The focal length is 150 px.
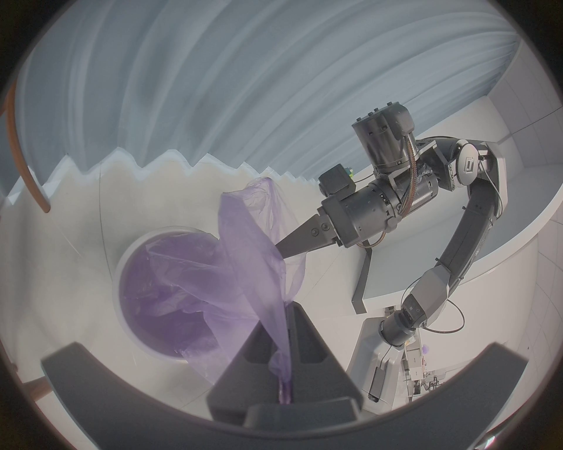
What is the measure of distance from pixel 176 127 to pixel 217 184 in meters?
0.29

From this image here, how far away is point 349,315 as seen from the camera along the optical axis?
103.5 centimetres

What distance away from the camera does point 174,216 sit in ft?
1.47

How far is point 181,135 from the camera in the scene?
439 mm

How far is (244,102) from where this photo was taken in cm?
44.4

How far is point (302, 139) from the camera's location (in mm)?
763

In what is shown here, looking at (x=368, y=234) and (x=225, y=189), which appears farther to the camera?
(x=225, y=189)

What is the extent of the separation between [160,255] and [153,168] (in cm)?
46.2

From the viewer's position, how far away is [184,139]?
45.5cm

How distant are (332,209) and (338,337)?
1.09m

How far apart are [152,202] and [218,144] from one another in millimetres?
359

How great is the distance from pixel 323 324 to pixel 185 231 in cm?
88.7

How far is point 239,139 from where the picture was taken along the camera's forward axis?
22.58 inches

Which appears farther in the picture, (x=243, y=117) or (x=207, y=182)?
(x=207, y=182)

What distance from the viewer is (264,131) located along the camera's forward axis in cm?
55.1

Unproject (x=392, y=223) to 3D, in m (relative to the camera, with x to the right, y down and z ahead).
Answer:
(0.110, -0.002, 0.130)

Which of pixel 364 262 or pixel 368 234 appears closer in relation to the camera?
pixel 368 234

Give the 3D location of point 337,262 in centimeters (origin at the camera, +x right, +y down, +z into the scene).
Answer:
(45.1, 30.4, 117.2)

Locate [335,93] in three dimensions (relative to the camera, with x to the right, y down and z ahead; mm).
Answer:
(224, -549, 490)

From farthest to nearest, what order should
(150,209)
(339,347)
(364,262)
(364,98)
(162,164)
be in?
(364,262), (339,347), (364,98), (162,164), (150,209)

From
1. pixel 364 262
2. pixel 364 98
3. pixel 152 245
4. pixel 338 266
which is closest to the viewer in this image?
pixel 152 245

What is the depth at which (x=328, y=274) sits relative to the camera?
3.303ft

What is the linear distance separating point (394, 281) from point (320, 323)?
0.76 m
